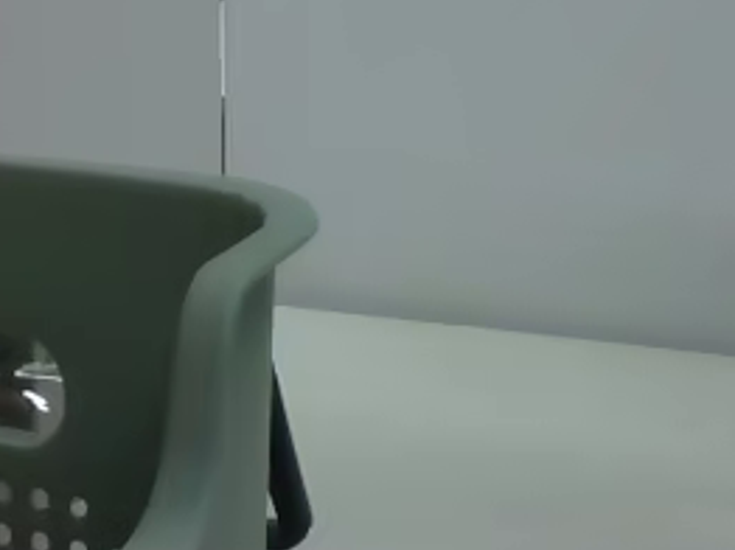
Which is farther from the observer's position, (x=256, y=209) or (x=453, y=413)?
(x=453, y=413)

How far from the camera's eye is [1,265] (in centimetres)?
36.1

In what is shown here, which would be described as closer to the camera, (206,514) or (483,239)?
(206,514)

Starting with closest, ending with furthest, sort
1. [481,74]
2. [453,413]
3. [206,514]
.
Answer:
[206,514] → [453,413] → [481,74]

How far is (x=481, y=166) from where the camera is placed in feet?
2.960

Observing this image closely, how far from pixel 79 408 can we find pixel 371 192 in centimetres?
57.2

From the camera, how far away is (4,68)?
85.9cm

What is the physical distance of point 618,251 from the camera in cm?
88.7

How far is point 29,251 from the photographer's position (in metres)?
0.357

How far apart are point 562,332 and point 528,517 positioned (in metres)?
0.258

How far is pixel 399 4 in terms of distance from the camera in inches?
35.30

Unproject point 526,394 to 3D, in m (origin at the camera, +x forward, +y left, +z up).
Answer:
(0.801, -0.074, -0.056)

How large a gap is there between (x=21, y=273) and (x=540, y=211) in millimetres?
563

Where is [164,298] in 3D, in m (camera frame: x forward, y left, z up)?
(0.346, 0.041, -0.005)

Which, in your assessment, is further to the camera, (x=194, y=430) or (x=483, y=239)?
(x=483, y=239)

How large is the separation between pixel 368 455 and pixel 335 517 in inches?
2.66

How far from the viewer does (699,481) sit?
70.3 centimetres

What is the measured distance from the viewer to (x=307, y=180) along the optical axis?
938 millimetres

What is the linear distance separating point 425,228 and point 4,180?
0.575m

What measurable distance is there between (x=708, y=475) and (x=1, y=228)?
42.0cm

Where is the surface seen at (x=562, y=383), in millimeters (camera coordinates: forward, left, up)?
(821, -93, -52)

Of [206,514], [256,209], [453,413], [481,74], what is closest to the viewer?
[206,514]

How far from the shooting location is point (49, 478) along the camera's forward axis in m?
0.371
